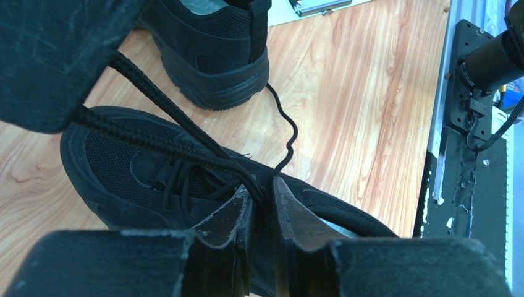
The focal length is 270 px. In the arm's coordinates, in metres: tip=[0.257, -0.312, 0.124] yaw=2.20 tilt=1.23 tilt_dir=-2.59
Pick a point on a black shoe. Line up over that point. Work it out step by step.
Black shoe: pixel (210, 37)
Where the gripper would land: (238, 207)
Error right in the picture ≈ -0.038 m
Error up in the picture ≈ 0.111 m
Picture right, in the arm's axes = (cos(yaw), sin(yaw)) = (cos(2.20), sin(2.20)) = (-0.589, 0.808)
Picture up, in the arm's axes = (-sin(yaw), cos(yaw)) = (-0.808, -0.589)
Move = error right * picture right + error up * picture up = -0.038 * (-0.589, 0.808) + 0.111 * (-0.808, -0.589) = (-0.067, -0.096) m
Goal = tip + move = (0.257, -0.312) + (-0.067, -0.096) = (0.190, -0.408) m
Length of the move = sqrt((-0.067)^2 + (-0.096)^2) = 0.117 m
Already lined up (within 0.02 m)? 0.117 >= 0.02, so no
